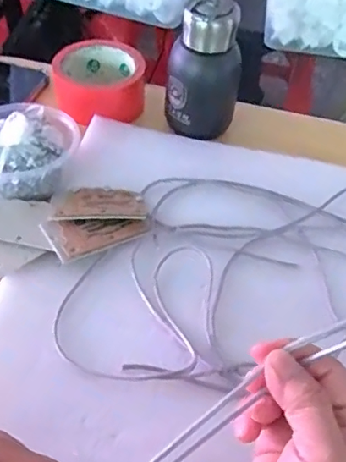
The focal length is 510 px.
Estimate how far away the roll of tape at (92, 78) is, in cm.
56.3
